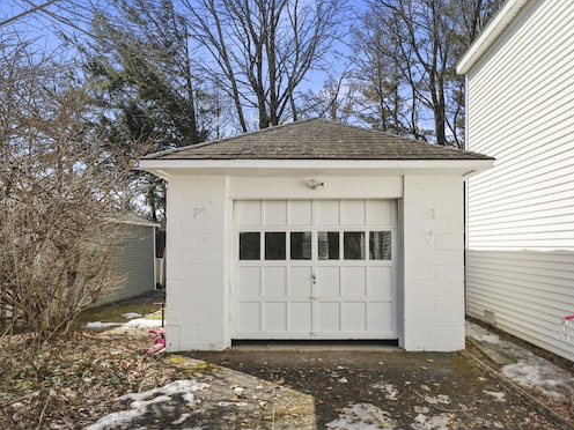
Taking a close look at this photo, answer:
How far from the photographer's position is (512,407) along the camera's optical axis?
4024 millimetres

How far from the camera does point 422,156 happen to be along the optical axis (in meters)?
5.79

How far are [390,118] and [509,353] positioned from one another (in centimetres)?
1243

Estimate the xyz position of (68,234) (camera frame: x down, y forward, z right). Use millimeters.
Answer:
(293, 6356, -3308)

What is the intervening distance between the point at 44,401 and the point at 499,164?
26.3 feet

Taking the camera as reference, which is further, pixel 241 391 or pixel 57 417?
pixel 241 391

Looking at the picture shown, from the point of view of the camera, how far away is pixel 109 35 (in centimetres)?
342

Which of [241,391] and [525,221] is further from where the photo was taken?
[525,221]

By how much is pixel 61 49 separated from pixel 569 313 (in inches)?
318

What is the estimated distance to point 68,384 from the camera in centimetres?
485

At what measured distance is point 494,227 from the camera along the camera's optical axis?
7.84 meters

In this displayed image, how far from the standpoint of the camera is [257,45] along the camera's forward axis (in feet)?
56.0

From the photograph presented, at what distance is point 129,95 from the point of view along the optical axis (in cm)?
1582

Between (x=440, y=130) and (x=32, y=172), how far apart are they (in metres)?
13.4

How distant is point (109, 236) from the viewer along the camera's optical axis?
24.0 ft

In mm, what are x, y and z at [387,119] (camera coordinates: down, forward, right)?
(-3996, 16566, 4216)

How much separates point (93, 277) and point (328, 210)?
399cm

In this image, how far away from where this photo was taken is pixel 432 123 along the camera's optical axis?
52.5 ft

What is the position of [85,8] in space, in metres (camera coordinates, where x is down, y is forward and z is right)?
(-1.51, 3.05, -1.47)

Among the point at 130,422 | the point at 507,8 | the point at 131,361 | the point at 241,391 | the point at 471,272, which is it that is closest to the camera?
the point at 130,422

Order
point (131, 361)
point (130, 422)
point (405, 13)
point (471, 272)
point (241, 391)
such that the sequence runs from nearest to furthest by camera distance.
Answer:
point (130, 422)
point (241, 391)
point (131, 361)
point (471, 272)
point (405, 13)

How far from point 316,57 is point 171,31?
20.9ft

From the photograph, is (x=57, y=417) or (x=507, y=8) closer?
(x=57, y=417)
